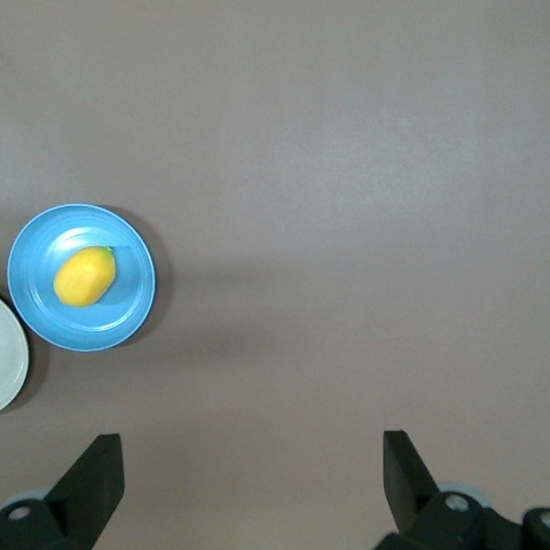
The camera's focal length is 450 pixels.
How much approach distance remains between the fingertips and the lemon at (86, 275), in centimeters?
37.5 centimeters

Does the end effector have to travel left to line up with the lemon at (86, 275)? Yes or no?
Yes

